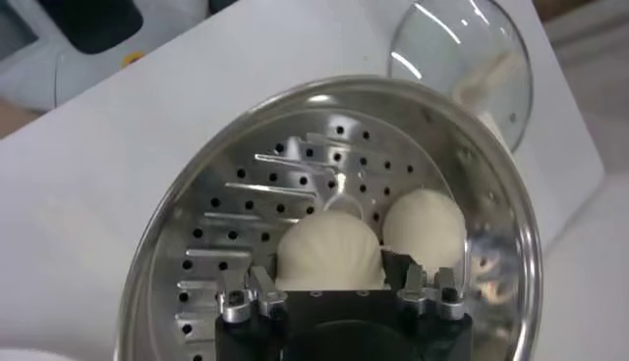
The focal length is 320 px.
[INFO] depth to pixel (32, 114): 74.9 cm.
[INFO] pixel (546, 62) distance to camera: 57.3 cm.
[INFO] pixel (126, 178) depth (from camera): 34.4 cm.
